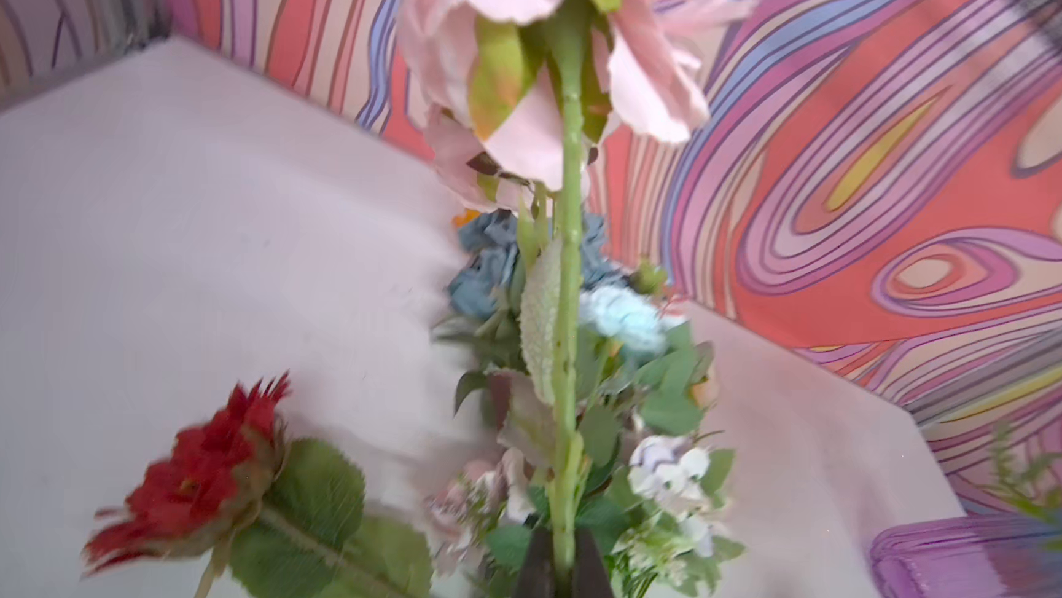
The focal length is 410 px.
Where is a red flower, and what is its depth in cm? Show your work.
Location: (196, 499)
Edge pixels: (171, 456), (241, 527)
Size in pixels = √((241 - 171)² + (527 - 456)²) = 100 px
Real size ≈ 4.2 cm
Depth = focal length × real size / size in pixels = 410 × 4.2 / 100 = 17.2 cm
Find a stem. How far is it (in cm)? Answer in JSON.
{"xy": [365, 578], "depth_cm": 21.9}
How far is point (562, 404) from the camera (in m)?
0.09
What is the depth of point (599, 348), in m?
0.27
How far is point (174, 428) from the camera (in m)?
0.23
